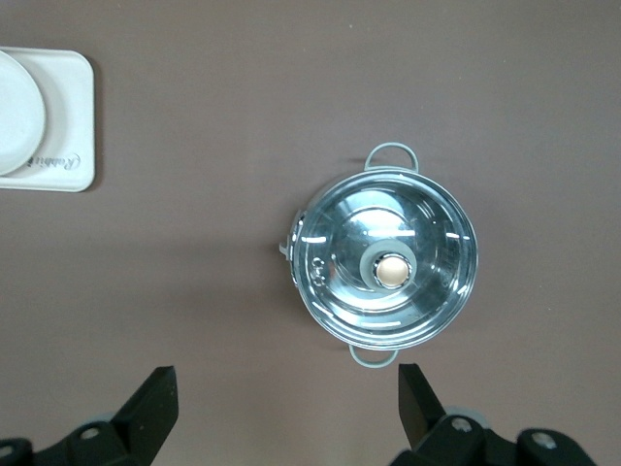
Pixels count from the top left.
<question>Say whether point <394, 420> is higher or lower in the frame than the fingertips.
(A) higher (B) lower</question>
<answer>(B)</answer>
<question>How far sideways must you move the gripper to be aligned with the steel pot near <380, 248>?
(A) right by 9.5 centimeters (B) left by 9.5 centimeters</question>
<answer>(A)</answer>
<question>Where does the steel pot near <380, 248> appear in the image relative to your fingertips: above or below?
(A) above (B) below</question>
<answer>(A)</answer>
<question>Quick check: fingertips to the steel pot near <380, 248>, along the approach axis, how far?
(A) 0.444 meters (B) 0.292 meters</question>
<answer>(B)</answer>
